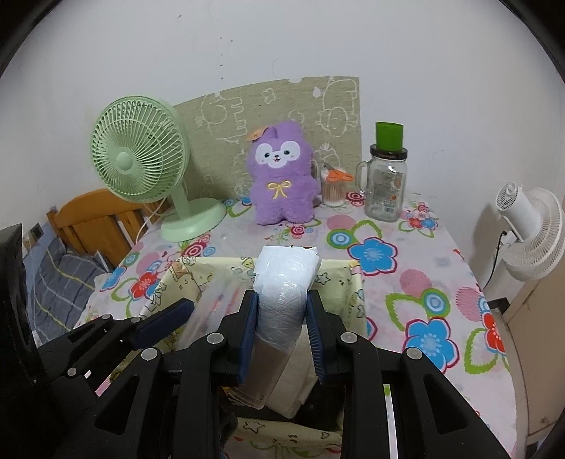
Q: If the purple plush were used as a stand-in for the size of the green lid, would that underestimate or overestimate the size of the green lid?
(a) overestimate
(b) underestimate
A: (a)
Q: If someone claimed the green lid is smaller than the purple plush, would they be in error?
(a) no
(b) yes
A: (a)
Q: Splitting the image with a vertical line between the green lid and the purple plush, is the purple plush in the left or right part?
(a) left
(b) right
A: (a)
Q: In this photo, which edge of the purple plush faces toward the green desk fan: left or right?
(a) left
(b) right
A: (a)
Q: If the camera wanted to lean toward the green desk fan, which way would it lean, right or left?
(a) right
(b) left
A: (b)
